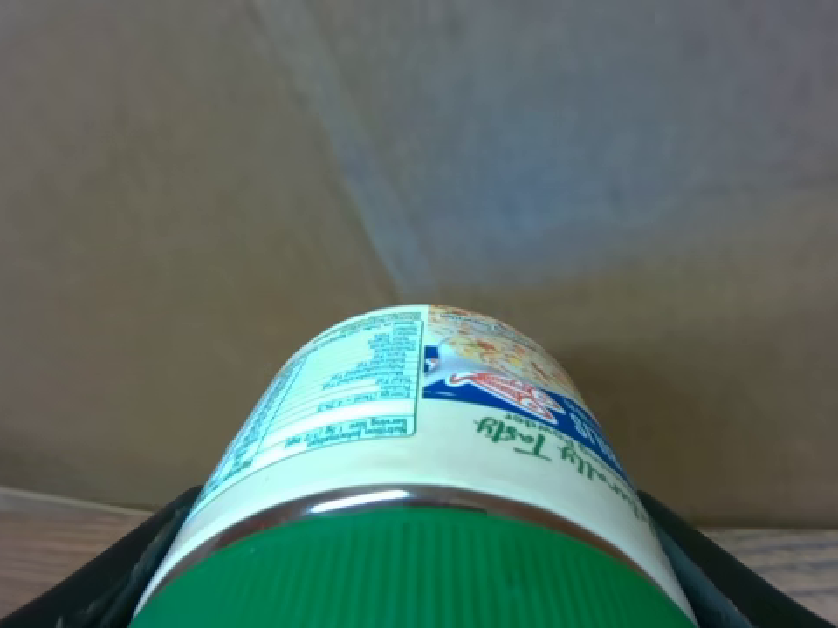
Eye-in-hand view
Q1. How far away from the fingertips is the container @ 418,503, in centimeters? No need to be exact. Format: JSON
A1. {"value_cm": 4}

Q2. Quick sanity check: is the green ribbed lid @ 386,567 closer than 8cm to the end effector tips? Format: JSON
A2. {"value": true}

